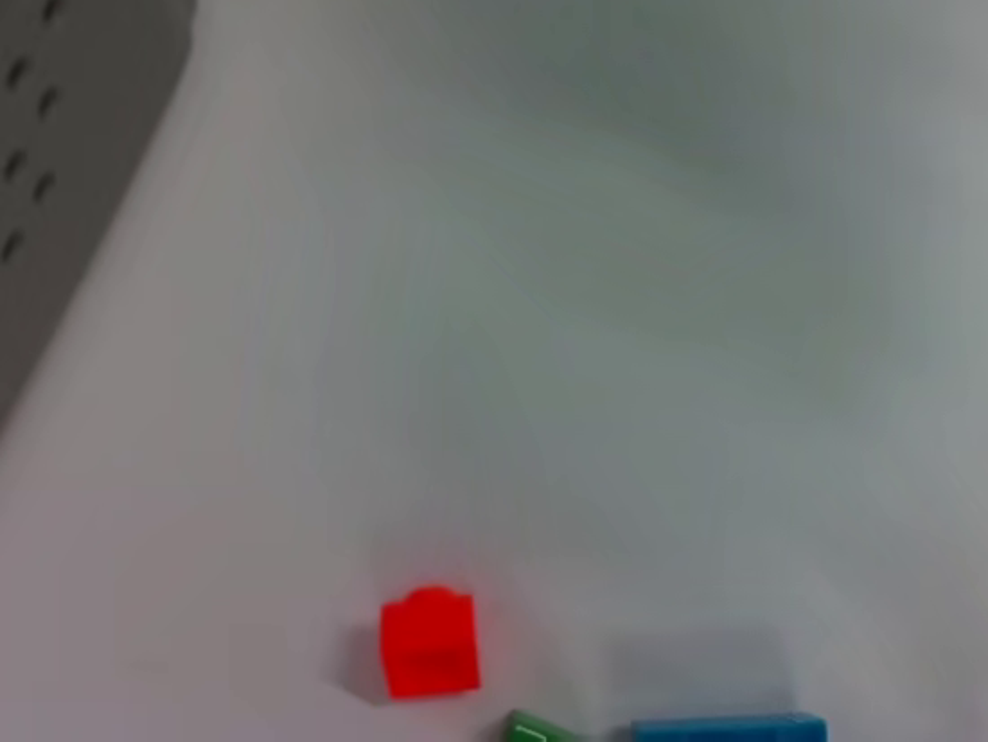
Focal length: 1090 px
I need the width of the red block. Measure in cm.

Width-wise, the red block comes in at 1.5 centimeters.

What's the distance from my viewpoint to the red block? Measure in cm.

Relative to the camera, the red block sits at a depth of 17.9 centimeters.

